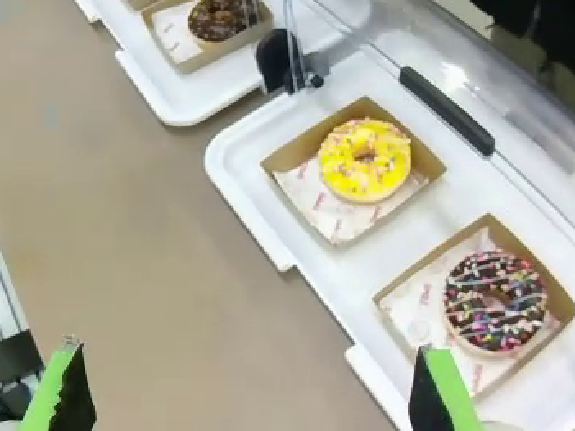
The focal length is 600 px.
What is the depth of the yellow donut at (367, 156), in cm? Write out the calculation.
Real span ≈ 9.1 cm
Edges: (320, 160), (410, 160)
Span in the image = 410 - 320 = 90 px
Distance from the camera = focal length × real span / span in the image = 600 × 9.1 / 90 = 60.7 cm
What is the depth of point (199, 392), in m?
0.53
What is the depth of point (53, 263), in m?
0.65
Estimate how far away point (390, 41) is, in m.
0.46
